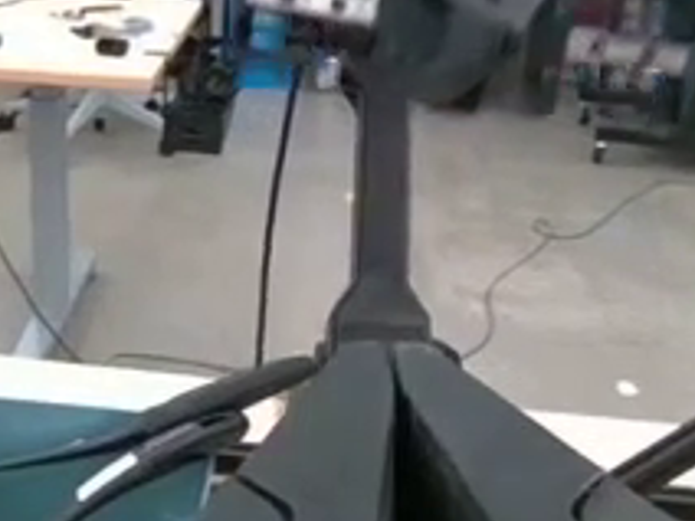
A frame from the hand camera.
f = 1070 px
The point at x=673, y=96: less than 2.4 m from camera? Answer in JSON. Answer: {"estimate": false}
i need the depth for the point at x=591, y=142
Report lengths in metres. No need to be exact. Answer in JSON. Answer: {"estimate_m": 4.3}
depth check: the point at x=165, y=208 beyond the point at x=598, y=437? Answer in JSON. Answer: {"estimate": true}
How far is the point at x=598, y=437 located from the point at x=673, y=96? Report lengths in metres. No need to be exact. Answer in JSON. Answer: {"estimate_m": 3.6}
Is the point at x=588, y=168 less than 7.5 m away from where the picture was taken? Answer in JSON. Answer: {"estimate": true}
